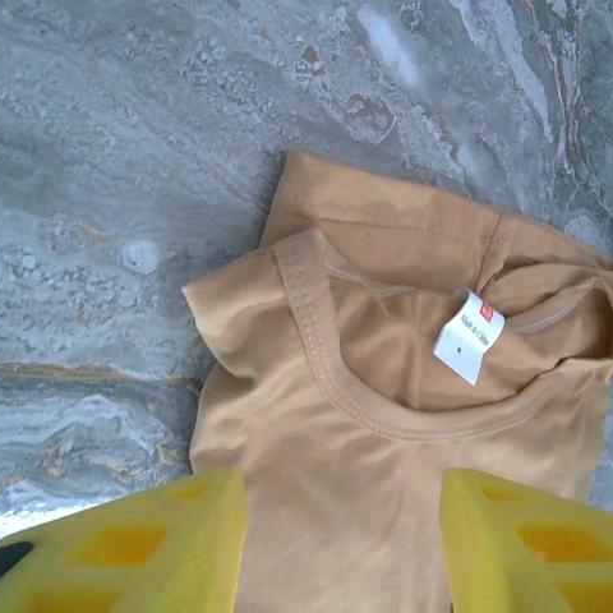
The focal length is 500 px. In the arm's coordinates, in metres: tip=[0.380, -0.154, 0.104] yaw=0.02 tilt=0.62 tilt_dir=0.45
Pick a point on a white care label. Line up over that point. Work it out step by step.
White care label: at (473, 331)
Where the gripper would land: (197, 369)
Offset right in the picture ≈ 0.104 m
Offset up in the picture ≈ 0.003 m
Picture right, in the arm's axes = (cos(yaw), sin(yaw)) = (cos(0.02), sin(0.02)) = (1.000, 0.020)
Picture up, in the arm's axes = (-sin(yaw), cos(yaw)) = (-0.020, 1.000)
Move = offset right × picture right + offset up × picture up = 0.104 × (1.000, 0.020) + 0.003 × (-0.020, 1.000) = (0.104, 0.005) m
New position = tip + move = (0.380, -0.154) + (0.104, 0.005) = (0.484, -0.149) m
Length of the move = √(0.104² + 0.005²) = 0.104 m
Lined up to begin with (within 0.02 m)? 0.104 ≥ 0.02, so no
